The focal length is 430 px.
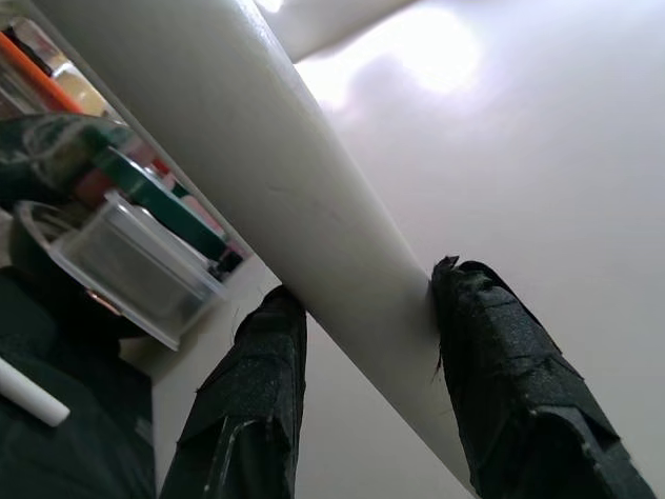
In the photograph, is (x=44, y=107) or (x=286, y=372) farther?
(x=44, y=107)

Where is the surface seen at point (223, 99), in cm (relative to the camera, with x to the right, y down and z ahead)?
(-1.8, -2.5, 7.0)

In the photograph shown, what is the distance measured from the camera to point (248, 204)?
0.077 metres

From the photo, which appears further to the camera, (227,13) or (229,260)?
(229,260)

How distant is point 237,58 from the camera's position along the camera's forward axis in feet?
0.226

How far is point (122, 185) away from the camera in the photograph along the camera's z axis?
0.799 metres

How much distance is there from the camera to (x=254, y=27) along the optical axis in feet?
0.230

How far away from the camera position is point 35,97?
3.157 feet

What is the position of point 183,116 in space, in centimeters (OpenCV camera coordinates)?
(-2.4, -2.2, 6.9)

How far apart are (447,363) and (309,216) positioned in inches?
1.62

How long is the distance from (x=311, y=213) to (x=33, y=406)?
59.7 centimetres

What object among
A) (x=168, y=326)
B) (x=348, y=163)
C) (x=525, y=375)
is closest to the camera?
(x=525, y=375)

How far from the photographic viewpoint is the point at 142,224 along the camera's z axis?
0.750 m

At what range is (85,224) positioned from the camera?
729 millimetres

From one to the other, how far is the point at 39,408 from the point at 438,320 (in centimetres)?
59.5

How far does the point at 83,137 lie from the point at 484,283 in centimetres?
118.4

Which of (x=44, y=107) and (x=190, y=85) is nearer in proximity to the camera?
(x=190, y=85)

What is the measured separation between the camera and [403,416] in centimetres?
10.7

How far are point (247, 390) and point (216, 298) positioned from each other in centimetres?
78.6

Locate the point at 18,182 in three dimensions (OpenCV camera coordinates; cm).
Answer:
(-73.0, -15.6, 98.5)

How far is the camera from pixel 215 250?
2.881 feet

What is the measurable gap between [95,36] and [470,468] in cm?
9.0

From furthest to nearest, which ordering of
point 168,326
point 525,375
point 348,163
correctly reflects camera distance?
1. point 168,326
2. point 348,163
3. point 525,375
